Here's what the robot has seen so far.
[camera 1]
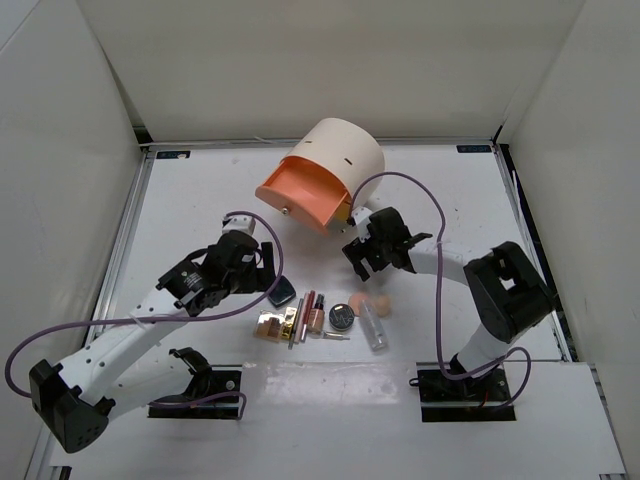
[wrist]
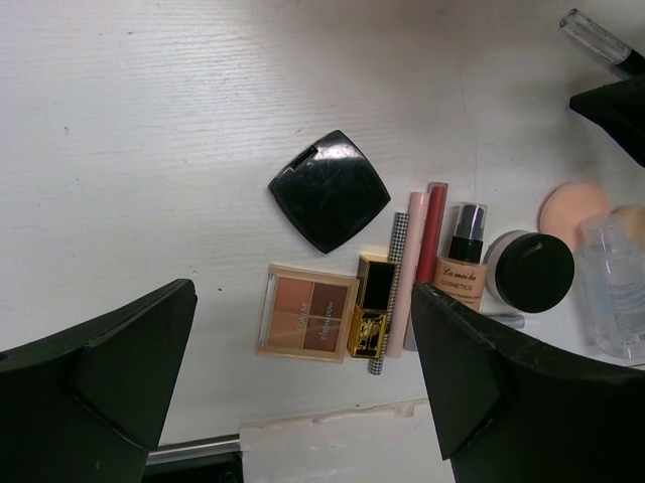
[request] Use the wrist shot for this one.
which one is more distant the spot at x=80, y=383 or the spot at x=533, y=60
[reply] the spot at x=533, y=60
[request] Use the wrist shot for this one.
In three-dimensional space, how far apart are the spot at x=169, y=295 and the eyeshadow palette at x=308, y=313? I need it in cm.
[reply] about 17.6 cm
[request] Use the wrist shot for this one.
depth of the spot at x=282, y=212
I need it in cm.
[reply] about 27.5 cm
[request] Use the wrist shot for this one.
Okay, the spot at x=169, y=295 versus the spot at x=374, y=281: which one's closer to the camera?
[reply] the spot at x=169, y=295
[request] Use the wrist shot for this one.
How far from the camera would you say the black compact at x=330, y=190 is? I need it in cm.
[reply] about 26.9 cm
